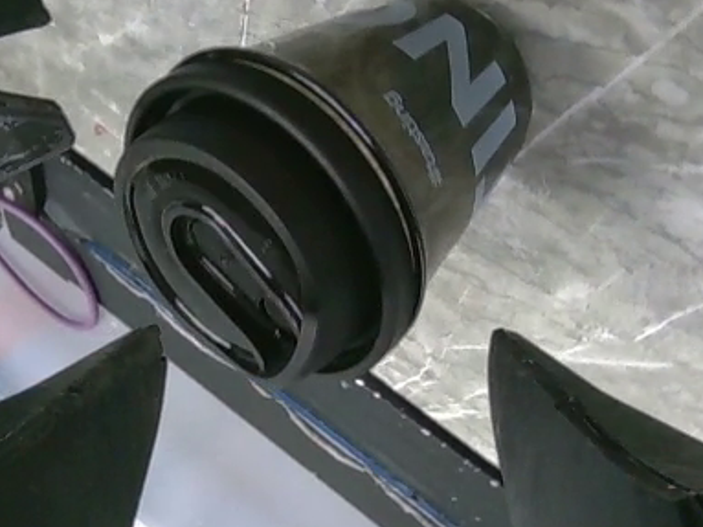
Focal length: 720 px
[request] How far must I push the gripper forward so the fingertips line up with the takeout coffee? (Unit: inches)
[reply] 1.0
